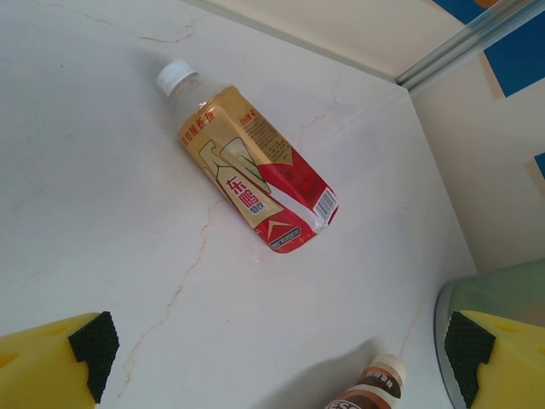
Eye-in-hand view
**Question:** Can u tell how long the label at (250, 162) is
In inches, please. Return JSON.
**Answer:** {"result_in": 5.2}

